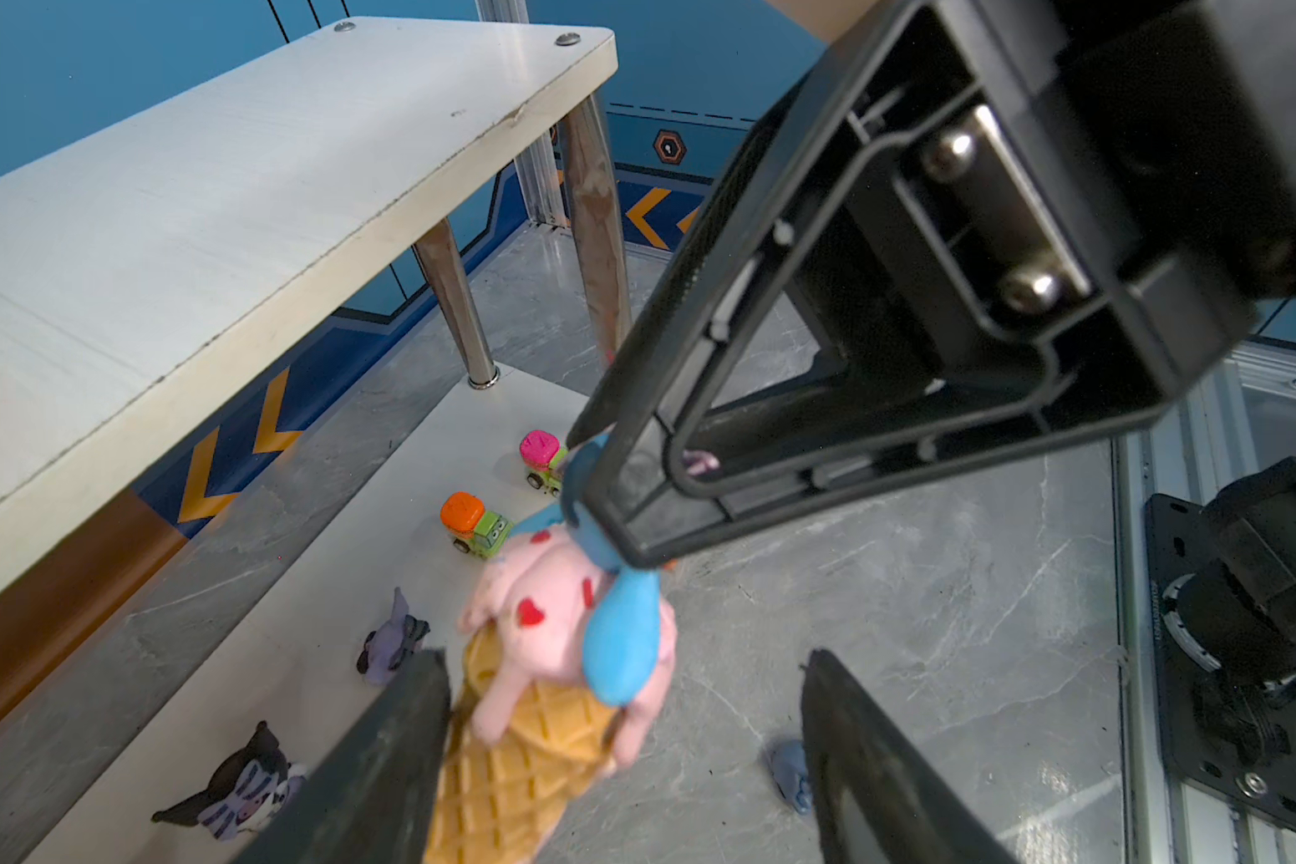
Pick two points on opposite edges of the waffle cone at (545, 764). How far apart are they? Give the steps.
Physical span ~ 2.4 cm
Edges: (448, 745), (599, 775)
Apparent span = sqrt((599 - 448)**2 + (775 - 745)**2) = 154 px
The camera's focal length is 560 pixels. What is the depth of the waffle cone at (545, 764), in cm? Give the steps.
Depth = focal length * physical span / apparent span = 560 * 2.4 / 154 = 8.7 cm
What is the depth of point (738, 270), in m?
0.077
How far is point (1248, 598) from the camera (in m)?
0.334
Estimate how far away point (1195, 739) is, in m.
0.345
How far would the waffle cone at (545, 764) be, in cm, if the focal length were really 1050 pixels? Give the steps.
Depth = focal length * physical span / apparent span = 1050 * 2.4 / 154 = 16.4 cm
